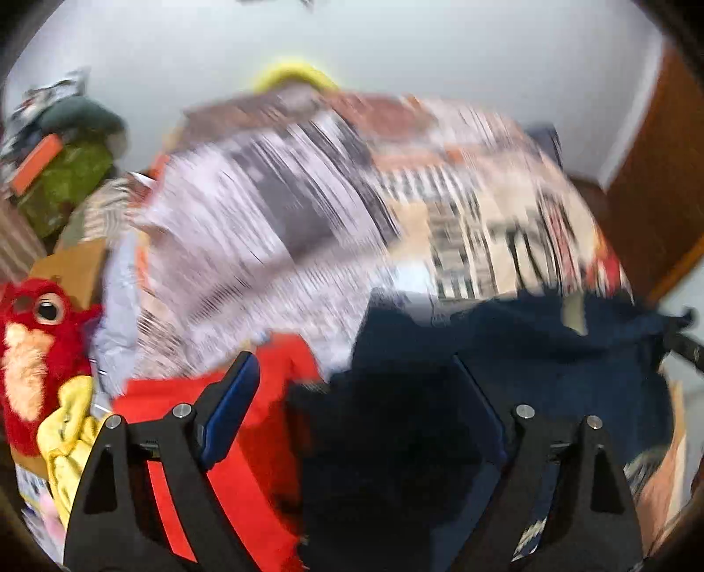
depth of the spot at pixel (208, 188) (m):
0.245
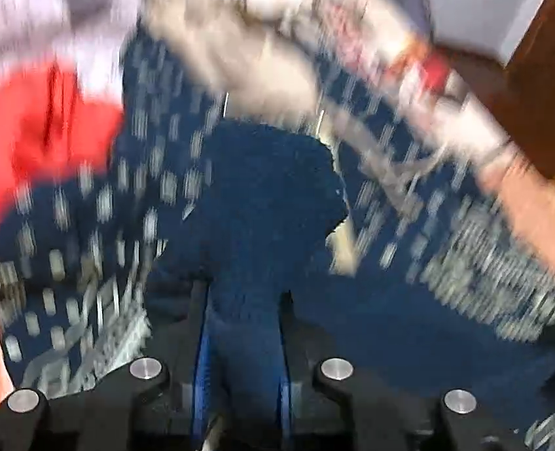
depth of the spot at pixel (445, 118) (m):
0.486
